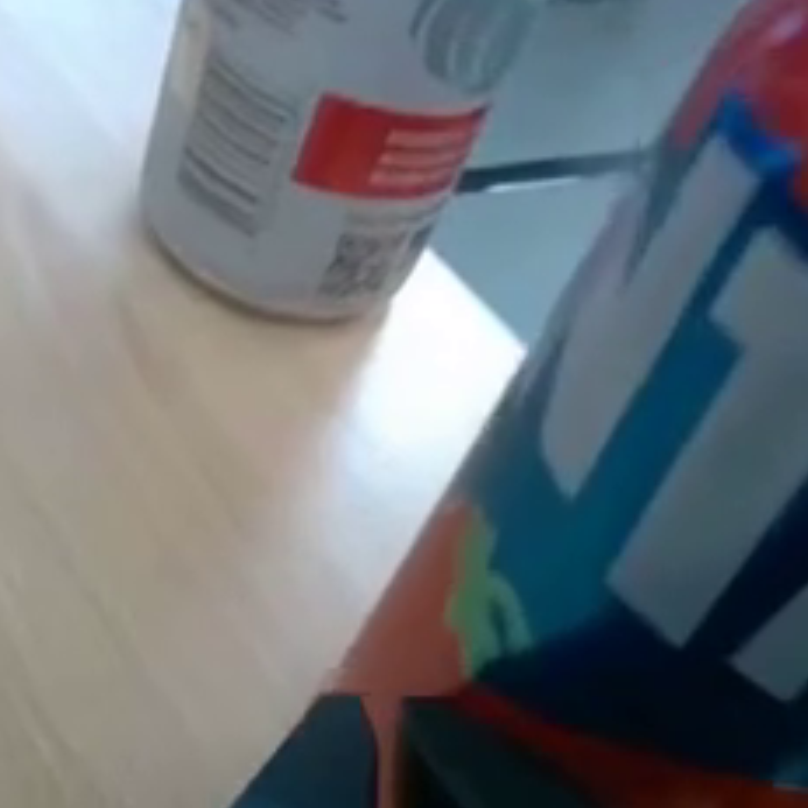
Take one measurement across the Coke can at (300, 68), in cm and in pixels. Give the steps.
Actual size: about 5.3 cm
Edges: (183, 10), (468, 152)
Apparent size = sqrt((468 - 183)^2 + (152 - 10)^2) = 318 px
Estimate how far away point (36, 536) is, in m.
0.169
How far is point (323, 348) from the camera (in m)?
0.217
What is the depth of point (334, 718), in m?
0.098
